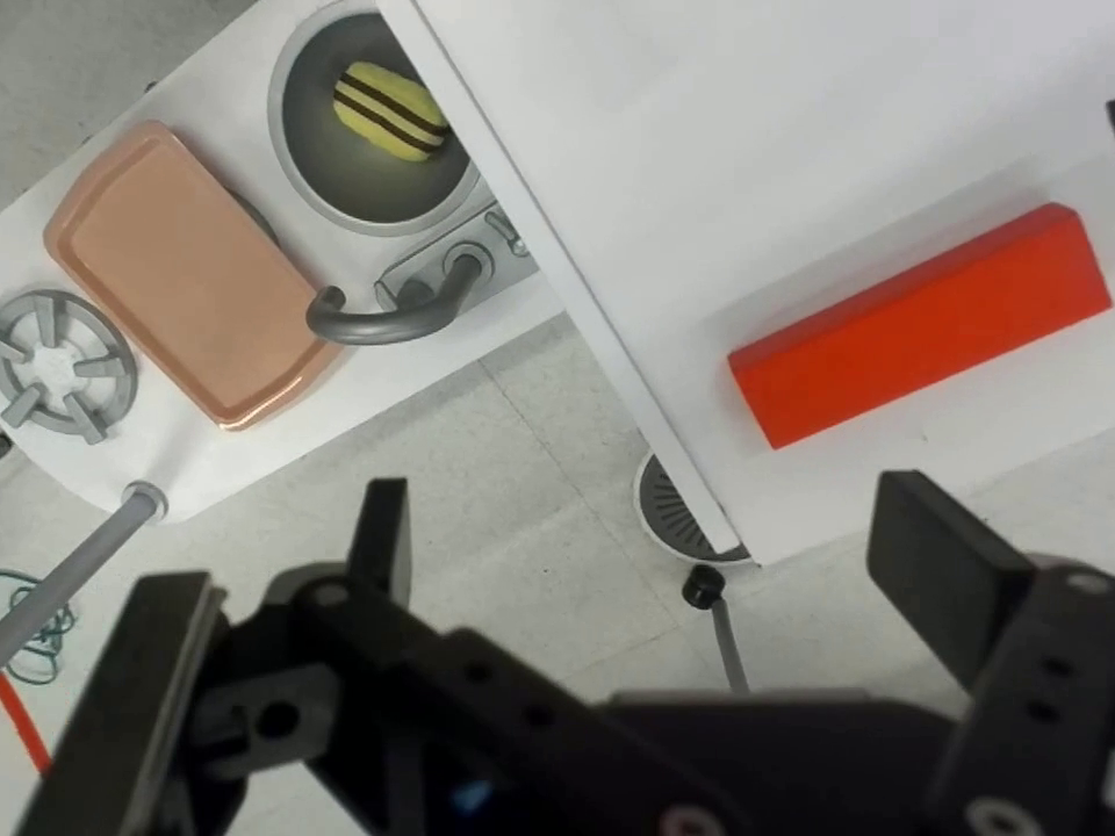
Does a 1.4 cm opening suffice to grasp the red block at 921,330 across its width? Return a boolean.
false
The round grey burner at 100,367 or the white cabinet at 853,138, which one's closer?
The white cabinet is in front.
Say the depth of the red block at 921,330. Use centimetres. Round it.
Its depth is about 23 cm.
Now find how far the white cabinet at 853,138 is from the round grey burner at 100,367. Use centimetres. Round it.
roughly 65 cm
